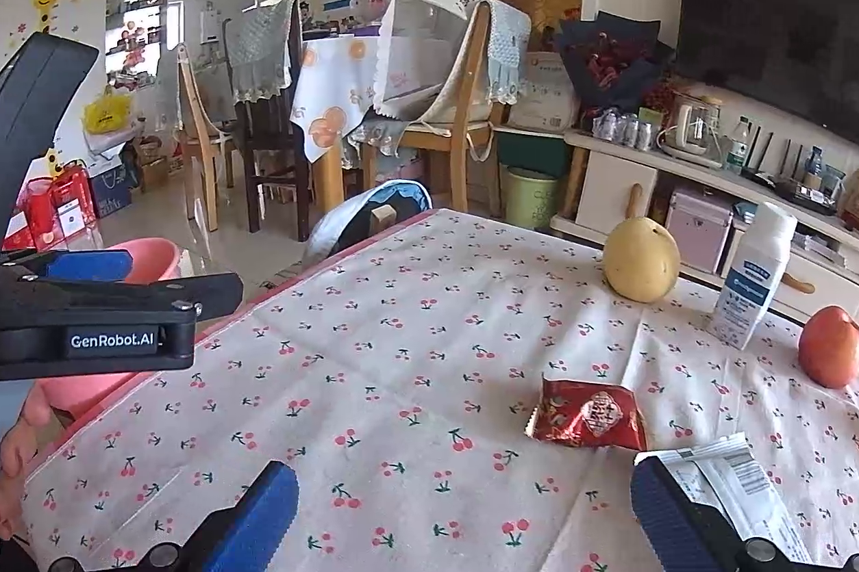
What width must the gripper clear to close on the red wrapper (millimeters)? A rough figure will do.
Answer:
40 mm.
Now determine: the red apple or the red wrapper, which is farther from the camera?
Answer:
The red apple.
For this image, determine the depth of the pink bin located at (155,257). Use millimeters. A rough figure will do.
Answer:
358 mm.
Between the red wrapper located at (581,414) and the red apple located at (825,365), how far is it (millimeters)? A rough figure will do.
Answer:
271 mm.
